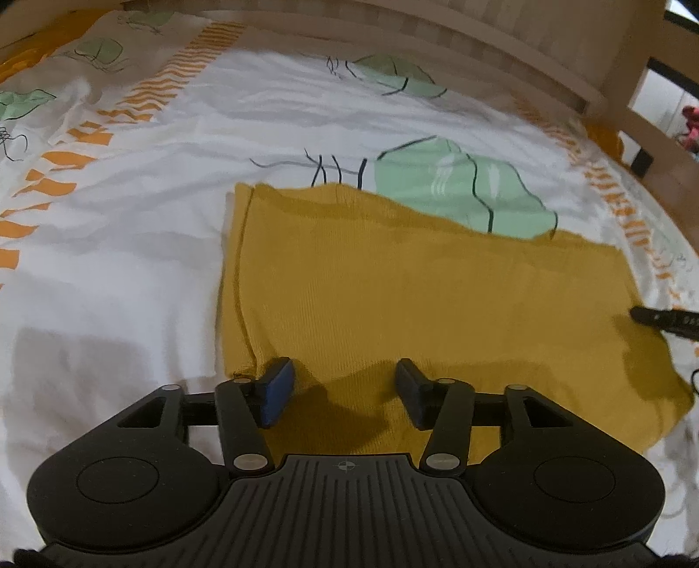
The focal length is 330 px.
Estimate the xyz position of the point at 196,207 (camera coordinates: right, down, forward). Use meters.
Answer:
(-0.102, -0.058, 0.202)

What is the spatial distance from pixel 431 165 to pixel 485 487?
310mm

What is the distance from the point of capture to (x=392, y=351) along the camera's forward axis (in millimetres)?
158

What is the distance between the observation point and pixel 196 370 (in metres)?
0.13

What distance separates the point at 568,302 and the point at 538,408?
0.614 ft

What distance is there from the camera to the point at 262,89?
1.273 feet

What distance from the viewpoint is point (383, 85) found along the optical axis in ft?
1.64

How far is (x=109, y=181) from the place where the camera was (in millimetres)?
201

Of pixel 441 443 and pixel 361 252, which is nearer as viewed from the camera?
pixel 441 443

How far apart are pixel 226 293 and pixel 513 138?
1.671ft

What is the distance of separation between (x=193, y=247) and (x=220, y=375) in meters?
0.08

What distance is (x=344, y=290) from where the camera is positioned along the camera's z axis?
177mm

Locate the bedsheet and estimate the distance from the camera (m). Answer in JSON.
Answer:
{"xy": [131, 271], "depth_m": 0.154}

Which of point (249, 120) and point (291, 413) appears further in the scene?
point (249, 120)

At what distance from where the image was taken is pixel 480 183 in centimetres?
31.1

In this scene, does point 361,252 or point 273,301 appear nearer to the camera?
point 273,301

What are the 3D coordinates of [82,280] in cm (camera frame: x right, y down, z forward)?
(-15.1, -0.7, 14.2)

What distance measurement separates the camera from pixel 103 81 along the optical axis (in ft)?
1.04
